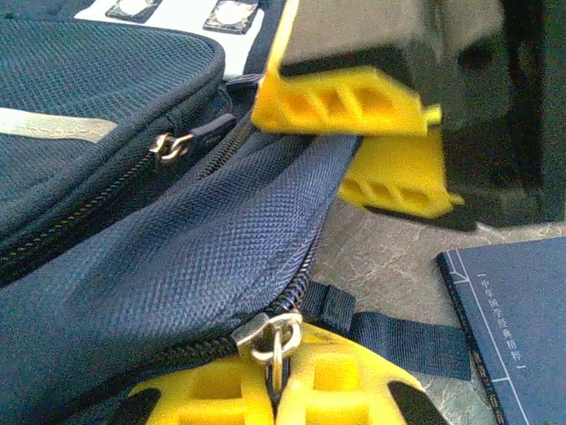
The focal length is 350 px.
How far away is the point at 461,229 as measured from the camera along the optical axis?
4.09 inches

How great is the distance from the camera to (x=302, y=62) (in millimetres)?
81

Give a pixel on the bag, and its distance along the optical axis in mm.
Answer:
(176, 266), 71 mm

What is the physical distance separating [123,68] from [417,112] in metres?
0.13

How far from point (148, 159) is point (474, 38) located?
10.5 centimetres

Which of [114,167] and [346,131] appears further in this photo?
[114,167]

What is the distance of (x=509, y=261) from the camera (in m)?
0.20

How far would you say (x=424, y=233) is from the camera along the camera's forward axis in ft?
0.70

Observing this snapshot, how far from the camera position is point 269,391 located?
62 mm

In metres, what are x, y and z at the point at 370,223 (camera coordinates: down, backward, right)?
(0.007, -0.215, 0.053)

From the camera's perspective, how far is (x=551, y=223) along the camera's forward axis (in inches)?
3.42

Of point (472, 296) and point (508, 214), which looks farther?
point (472, 296)

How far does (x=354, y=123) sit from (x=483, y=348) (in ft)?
0.50

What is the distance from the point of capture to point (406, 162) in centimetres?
9.9

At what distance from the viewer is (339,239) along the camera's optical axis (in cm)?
20.7

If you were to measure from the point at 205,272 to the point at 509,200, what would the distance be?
71 millimetres

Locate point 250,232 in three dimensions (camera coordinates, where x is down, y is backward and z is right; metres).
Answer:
(0.004, -0.076, -0.007)

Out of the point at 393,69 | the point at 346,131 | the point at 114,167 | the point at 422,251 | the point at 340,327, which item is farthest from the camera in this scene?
the point at 422,251
